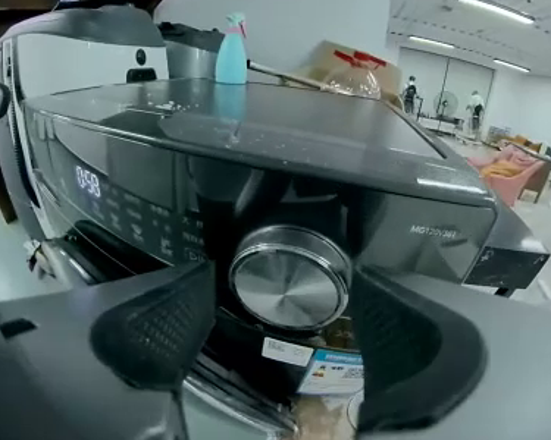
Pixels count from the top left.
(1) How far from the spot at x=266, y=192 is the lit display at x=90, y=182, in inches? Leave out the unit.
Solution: 6.2
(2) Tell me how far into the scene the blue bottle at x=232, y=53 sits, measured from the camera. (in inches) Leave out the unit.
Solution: 16.9
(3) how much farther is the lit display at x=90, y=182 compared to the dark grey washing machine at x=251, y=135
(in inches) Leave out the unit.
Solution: 1.1
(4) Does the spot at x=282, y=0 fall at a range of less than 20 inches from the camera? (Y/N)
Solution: N
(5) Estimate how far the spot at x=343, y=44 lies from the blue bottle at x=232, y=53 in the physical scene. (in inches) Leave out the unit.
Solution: 46.6
